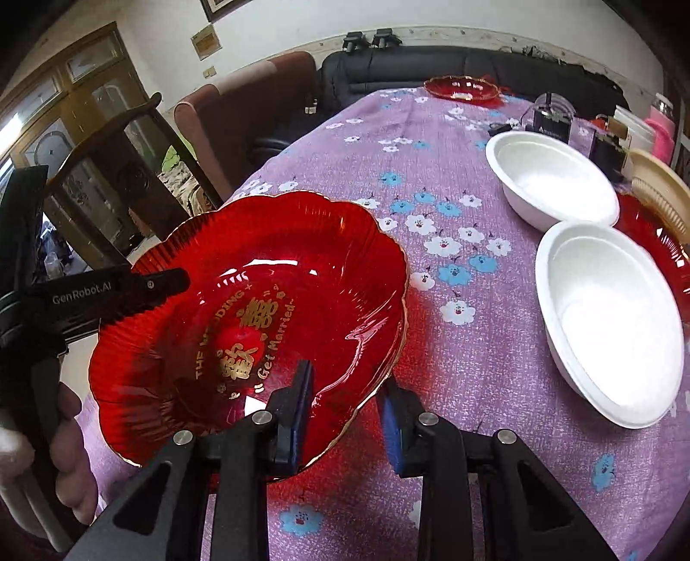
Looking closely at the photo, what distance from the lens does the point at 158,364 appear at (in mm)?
157

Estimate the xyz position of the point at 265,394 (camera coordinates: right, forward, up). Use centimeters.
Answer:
(-4.3, 14.2, -5.6)

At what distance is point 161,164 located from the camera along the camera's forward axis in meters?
2.190

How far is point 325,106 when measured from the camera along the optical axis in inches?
48.70

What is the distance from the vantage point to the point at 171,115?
1.960 meters

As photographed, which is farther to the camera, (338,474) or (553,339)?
(338,474)

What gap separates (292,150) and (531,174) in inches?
11.98

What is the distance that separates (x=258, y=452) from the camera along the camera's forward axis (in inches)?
2.48

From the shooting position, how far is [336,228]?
0.553 ft

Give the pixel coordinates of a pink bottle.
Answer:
[662, 125]

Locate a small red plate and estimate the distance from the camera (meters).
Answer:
[462,89], 0.402 meters

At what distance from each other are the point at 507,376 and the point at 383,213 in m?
0.158

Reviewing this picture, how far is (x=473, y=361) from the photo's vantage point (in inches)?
5.18

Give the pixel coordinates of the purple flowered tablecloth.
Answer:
(431, 173)

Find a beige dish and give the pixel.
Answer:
[664,190]

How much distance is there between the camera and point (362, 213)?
0.504 ft

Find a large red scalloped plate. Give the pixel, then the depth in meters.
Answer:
(276,276), 0.189 meters

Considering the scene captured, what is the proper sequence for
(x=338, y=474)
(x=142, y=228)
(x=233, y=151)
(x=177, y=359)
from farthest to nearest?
(x=142, y=228) > (x=233, y=151) > (x=177, y=359) > (x=338, y=474)

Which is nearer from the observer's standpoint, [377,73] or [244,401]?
[244,401]

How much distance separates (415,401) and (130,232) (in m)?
3.079

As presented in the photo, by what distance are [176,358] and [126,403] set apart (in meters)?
0.053

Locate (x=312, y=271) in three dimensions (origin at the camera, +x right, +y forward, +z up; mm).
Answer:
(-19, 183, 19)
